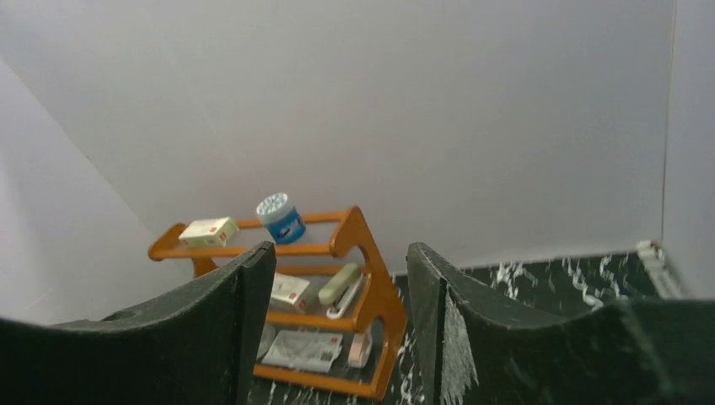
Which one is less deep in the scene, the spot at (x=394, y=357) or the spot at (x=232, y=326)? spot at (x=232, y=326)
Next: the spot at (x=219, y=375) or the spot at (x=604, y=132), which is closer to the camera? spot at (x=219, y=375)
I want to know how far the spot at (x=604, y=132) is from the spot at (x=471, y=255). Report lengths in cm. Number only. 35.4
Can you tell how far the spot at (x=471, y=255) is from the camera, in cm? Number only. 82.4
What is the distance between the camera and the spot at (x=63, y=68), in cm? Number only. 78.6
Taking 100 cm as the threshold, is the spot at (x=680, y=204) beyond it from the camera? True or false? False.
